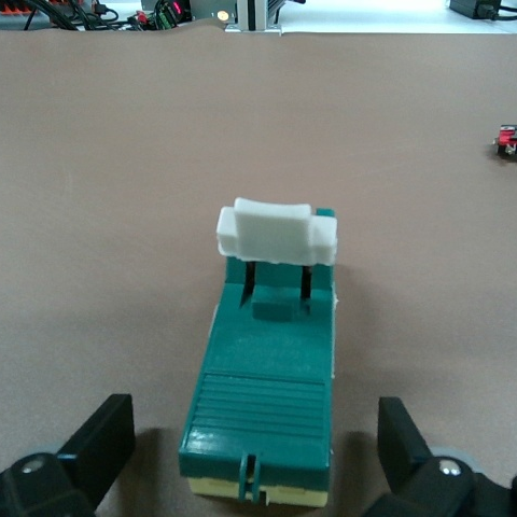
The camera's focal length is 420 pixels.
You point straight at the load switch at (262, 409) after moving 0cm right and 2cm up.
